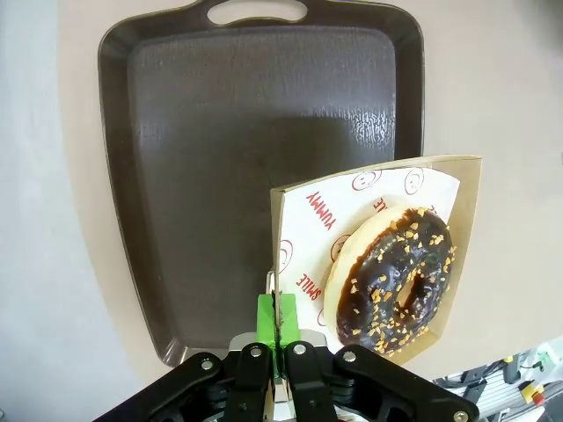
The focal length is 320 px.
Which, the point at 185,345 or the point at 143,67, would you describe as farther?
the point at 185,345

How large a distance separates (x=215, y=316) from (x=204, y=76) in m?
0.258

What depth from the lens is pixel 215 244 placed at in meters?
0.317

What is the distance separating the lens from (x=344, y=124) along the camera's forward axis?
10.94 inches

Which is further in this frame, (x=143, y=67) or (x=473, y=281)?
(x=473, y=281)

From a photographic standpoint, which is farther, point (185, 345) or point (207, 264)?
point (185, 345)

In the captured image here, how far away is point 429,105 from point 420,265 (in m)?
0.195

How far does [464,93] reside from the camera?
0.271 metres

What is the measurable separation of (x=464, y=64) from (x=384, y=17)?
0.102m

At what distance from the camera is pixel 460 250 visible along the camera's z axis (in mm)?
182

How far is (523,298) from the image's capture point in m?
0.373

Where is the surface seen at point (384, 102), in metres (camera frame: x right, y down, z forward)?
(0.095, -0.104, 0.271)

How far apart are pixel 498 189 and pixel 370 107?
0.612 ft

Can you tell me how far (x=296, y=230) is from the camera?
137 mm

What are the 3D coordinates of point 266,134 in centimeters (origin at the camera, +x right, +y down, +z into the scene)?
(-1.4, -7.2, 28.0)

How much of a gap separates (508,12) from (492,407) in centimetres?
109.2

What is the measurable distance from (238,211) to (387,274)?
18.8cm

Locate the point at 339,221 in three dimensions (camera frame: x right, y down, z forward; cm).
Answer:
(2.7, 0.3, 14.5)

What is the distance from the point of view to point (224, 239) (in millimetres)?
315

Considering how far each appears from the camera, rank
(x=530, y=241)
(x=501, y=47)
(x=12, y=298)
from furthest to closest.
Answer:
(x=12, y=298) → (x=530, y=241) → (x=501, y=47)

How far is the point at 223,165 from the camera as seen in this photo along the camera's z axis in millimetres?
288

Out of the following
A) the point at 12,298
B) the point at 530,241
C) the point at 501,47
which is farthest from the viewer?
the point at 12,298

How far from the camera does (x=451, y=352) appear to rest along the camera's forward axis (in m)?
0.399
